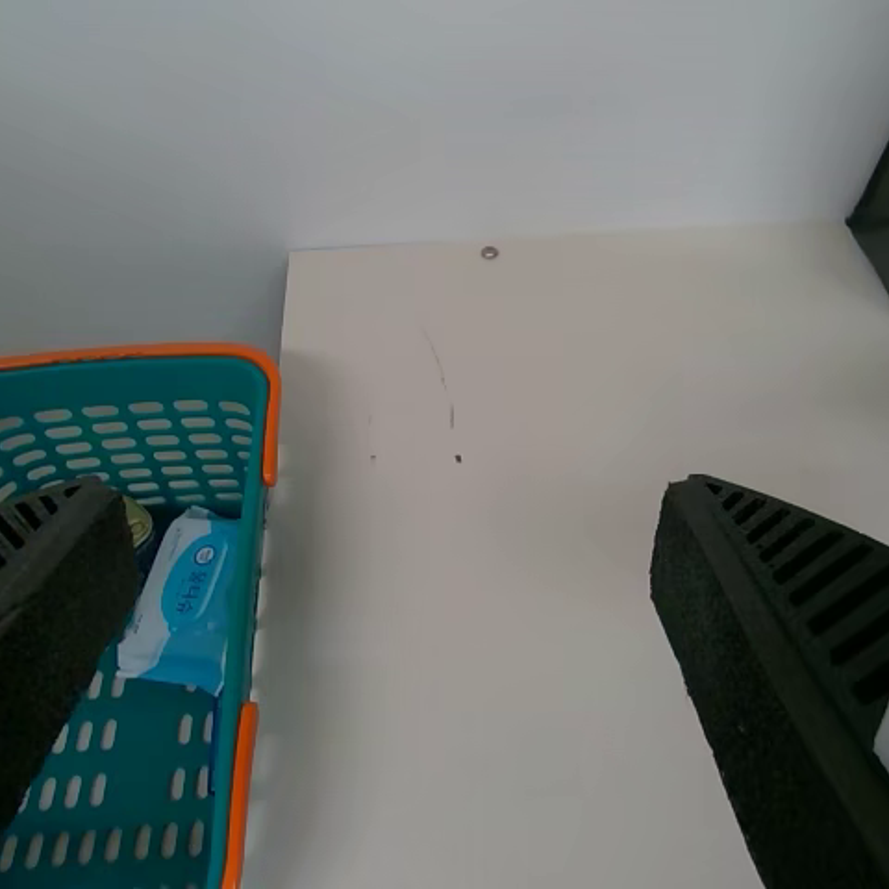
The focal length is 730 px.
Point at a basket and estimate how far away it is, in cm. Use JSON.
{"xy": [134, 804], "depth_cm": 49.1}
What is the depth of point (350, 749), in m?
0.386
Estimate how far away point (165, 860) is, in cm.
46.8
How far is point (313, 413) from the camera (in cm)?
51.3
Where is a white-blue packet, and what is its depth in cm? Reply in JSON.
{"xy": [175, 638], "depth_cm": 51.5}
